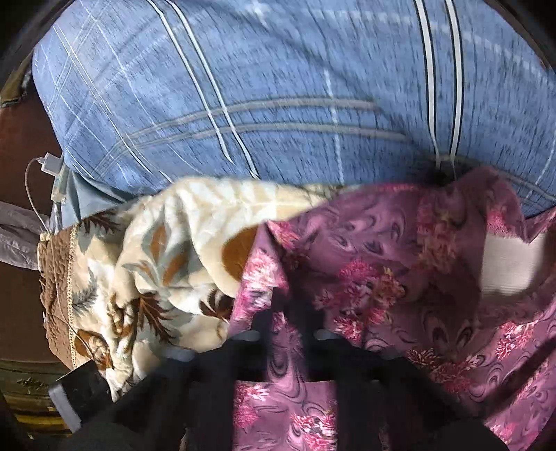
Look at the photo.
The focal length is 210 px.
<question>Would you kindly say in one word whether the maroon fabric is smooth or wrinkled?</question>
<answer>Wrinkled</answer>
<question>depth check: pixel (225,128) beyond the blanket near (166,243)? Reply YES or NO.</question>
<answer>NO</answer>
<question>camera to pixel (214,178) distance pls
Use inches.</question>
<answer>7.9 in</answer>
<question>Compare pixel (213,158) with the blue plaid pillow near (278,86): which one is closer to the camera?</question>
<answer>the blue plaid pillow near (278,86)</answer>
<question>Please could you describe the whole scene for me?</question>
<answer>Several patterned fabrics lie close together, including a blue one with white stripes at the top, a cream one with brown leaf-like prints, and a maroon one with pink flowers. A dark, blurry gripper reaches in from the bottom edge. A white cable is visible at the left.</answer>
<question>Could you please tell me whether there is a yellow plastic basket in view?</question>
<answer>No, there isn't one.</answer>
